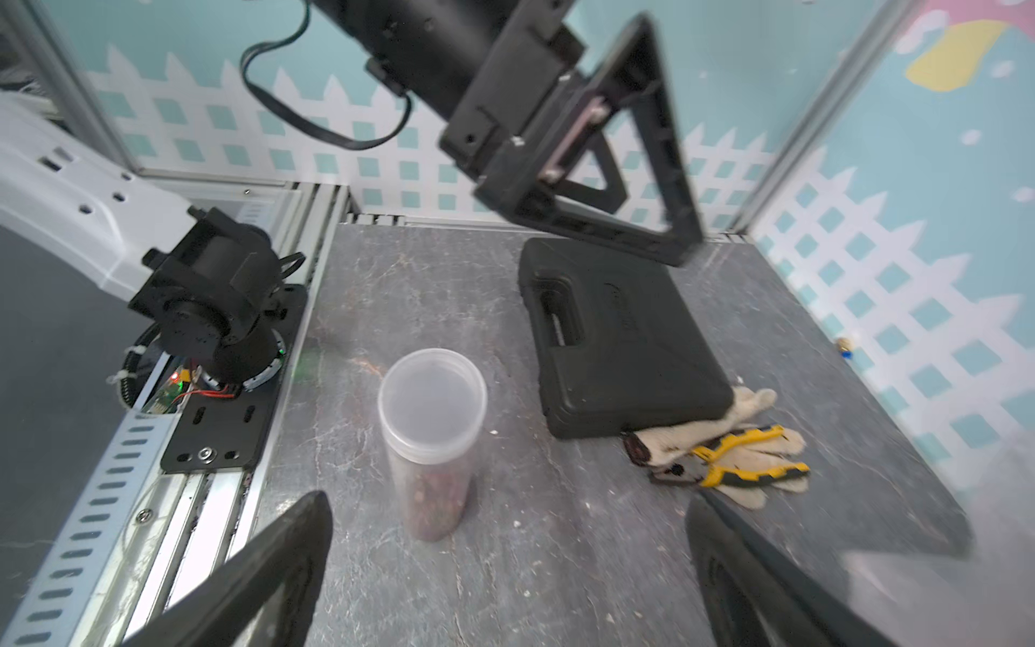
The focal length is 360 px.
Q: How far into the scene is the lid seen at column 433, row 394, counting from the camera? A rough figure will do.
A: About 7 in
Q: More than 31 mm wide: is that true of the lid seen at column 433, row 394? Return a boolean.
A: True
